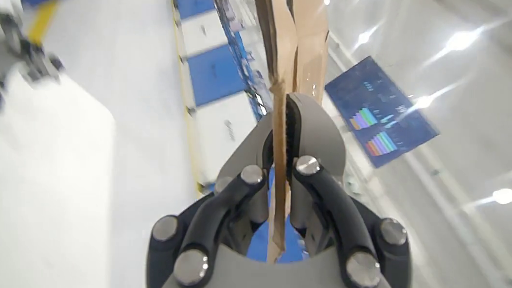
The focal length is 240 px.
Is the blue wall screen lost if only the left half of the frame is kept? Yes
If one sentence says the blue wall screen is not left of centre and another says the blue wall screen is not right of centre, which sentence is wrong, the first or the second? The second
